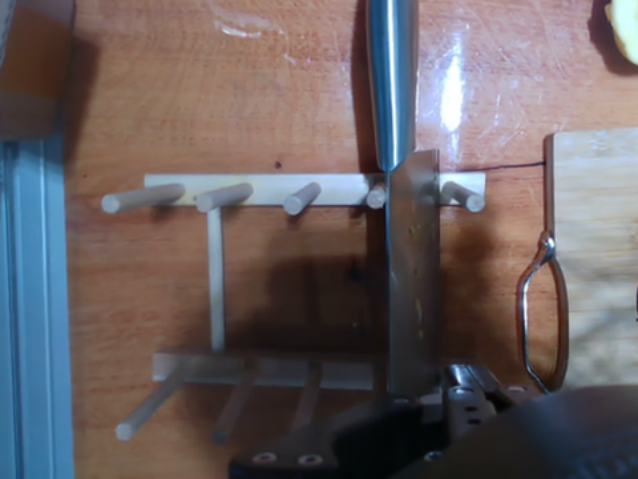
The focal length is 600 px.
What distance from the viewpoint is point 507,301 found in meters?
0.386

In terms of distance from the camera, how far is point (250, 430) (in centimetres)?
41.5

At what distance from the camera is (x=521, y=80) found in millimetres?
368

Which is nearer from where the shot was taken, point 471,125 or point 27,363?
point 471,125

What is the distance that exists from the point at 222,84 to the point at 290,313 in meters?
0.154

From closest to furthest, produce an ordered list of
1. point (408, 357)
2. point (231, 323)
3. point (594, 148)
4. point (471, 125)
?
point (408, 357) < point (594, 148) < point (471, 125) < point (231, 323)

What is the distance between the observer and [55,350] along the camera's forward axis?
421 mm

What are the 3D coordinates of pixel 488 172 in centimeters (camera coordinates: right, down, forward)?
(10.8, -4.3, 37.7)

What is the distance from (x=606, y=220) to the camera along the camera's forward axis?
356mm

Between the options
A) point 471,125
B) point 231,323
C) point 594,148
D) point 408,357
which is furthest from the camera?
point 231,323

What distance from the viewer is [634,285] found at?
35.9 cm

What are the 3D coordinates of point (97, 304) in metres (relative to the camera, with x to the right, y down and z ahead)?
(-0.147, 0.043, 0.415)

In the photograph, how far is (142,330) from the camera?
1.360 ft

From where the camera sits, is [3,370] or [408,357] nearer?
[408,357]

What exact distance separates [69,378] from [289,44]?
0.267m

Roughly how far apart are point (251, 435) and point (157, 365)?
0.081 metres

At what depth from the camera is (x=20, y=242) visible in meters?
0.414

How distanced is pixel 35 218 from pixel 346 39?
23.4 centimetres

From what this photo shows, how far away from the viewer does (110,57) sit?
15.49 inches

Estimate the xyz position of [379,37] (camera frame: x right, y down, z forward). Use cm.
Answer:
(2.8, -9.3, 27.8)

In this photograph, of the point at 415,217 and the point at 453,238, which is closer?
the point at 415,217

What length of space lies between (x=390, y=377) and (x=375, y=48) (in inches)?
6.32

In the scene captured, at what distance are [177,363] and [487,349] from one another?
202 mm
